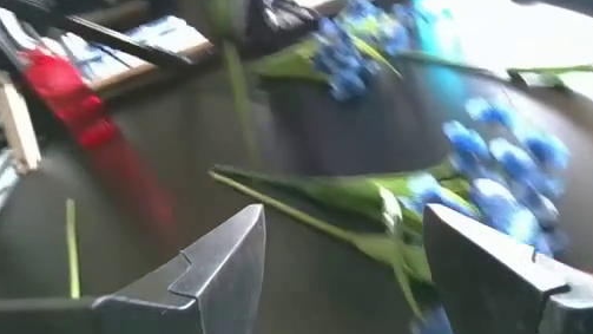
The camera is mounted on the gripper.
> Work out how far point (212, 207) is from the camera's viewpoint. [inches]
About 13.9 inches.
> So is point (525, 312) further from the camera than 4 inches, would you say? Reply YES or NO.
NO.
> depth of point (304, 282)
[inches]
About 10.3 inches.
